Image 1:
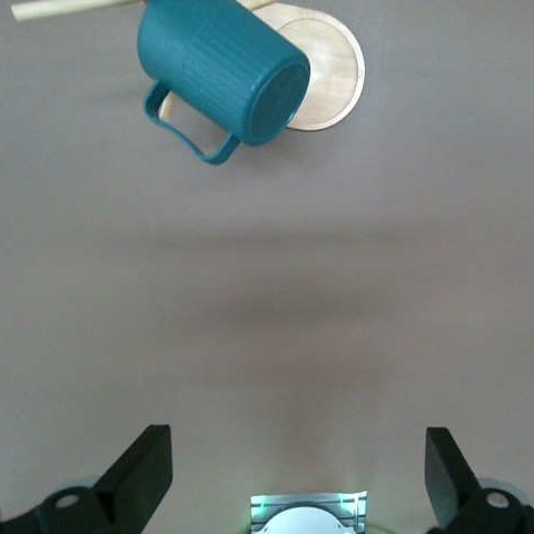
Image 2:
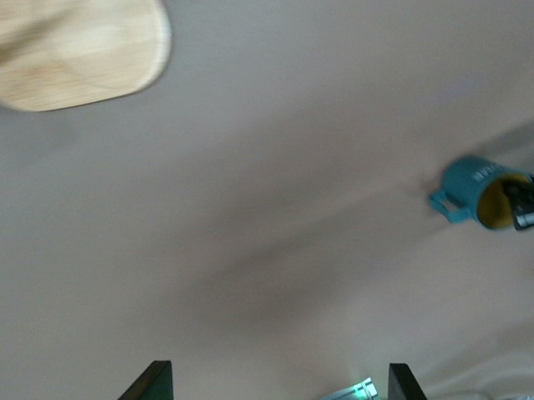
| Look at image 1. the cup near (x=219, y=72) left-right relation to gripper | Left |
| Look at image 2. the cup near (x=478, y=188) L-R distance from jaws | Right by 22.2 cm |
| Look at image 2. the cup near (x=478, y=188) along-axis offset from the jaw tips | 29.1 cm |
